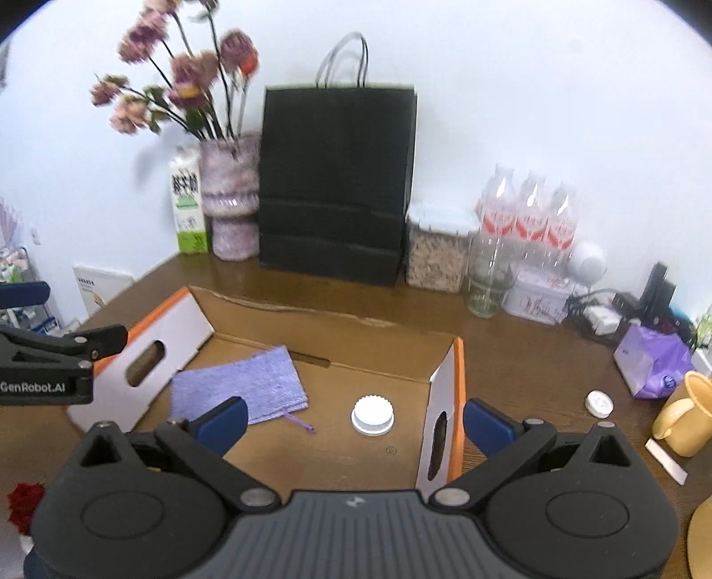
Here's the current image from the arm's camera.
(1) Based on the photo, is the white cap @ (372, 415) too wide to grip with fingers that open to 2.2 centimeters?
Solution: yes
(2) To reach the small white disc @ (599, 403), which way would the purple cloth @ (237, 385) need to slide across the image, right or left?
Solution: right
(3) Given that the cardboard box @ (311, 329) won't move, must the small white disc @ (599, 403) go left or right to reach it?
Solution: left
(4) Would a person carrying the purple cloth @ (237, 385) over to the white cap @ (372, 415) have to move it toward the right or the left side of the photo?
Solution: right
